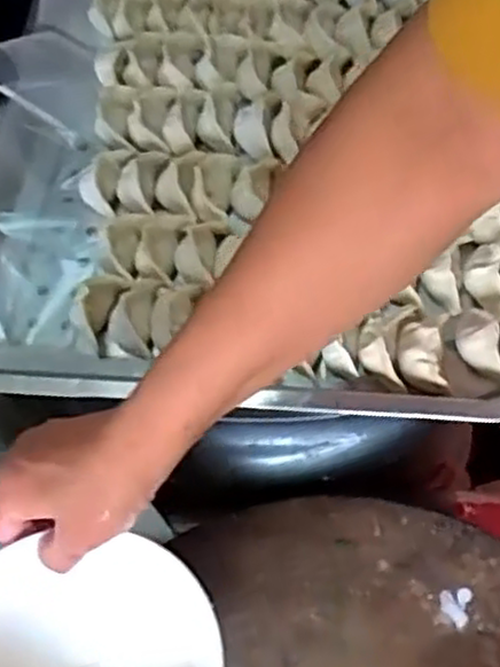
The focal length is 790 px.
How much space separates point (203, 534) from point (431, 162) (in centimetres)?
27.9

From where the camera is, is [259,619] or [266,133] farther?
[266,133]

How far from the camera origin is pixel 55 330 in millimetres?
551

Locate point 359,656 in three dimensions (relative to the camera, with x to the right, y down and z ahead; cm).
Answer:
(6.5, 19.4, 45.8)

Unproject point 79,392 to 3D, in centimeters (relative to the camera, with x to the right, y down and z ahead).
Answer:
(-10.2, 3.7, 49.8)

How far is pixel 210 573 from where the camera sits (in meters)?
0.485

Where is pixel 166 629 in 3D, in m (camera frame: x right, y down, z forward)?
(-0.045, 0.163, 0.432)

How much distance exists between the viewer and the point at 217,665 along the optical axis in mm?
404

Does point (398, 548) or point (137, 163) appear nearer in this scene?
point (398, 548)

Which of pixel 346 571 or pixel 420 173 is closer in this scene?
pixel 420 173

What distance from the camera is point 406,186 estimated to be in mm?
334

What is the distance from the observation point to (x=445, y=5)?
29.4 cm

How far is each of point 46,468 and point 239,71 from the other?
1.165ft

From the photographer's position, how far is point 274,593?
0.479m

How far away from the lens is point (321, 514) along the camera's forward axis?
0.497 meters

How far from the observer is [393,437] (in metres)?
0.506

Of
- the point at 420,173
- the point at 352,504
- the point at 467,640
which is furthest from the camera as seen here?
the point at 352,504

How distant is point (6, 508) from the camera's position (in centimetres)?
41.1

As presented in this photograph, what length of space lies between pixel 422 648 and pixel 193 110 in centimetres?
40.6

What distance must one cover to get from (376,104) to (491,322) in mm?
183

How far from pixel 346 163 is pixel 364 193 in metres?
0.015

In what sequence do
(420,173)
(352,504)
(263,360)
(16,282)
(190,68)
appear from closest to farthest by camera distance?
(420,173), (263,360), (352,504), (16,282), (190,68)

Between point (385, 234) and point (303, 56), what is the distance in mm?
320
